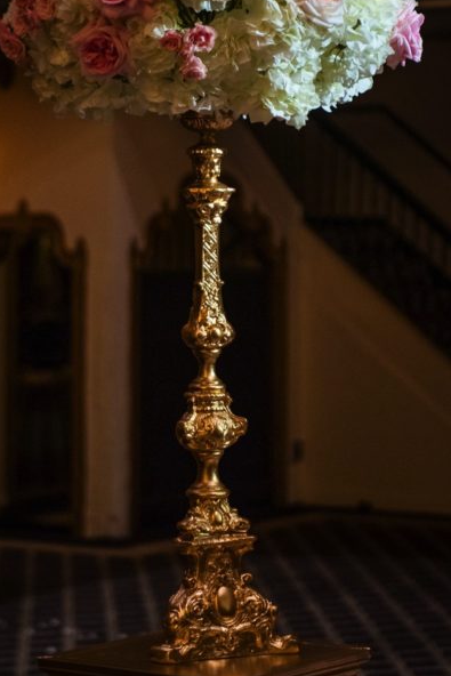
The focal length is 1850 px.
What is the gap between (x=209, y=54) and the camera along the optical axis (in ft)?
11.8

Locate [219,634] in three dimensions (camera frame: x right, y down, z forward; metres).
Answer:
(-0.01, 0.59, 3.69)

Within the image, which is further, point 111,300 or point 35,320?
point 35,320

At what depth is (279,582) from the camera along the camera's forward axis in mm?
10402

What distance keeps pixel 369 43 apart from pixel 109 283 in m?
7.93

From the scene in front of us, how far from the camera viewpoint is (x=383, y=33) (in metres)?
3.79

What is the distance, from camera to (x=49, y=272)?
14.9 m

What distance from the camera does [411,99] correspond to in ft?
44.5

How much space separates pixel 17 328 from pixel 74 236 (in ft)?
3.06

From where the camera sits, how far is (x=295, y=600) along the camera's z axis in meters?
9.79

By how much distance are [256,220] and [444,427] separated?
1.93m

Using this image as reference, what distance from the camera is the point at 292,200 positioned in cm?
1320

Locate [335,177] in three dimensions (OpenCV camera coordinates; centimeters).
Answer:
(80, -117, 1343)

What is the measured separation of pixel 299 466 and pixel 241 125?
249 centimetres

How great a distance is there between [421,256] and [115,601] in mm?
4058

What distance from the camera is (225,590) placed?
12.3ft

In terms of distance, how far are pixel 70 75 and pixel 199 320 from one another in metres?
0.57

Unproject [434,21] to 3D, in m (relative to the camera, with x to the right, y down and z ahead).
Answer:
(1.34, -2.02, 11.75)

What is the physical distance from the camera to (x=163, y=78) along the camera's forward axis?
3.62 m

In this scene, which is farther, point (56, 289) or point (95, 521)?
point (56, 289)
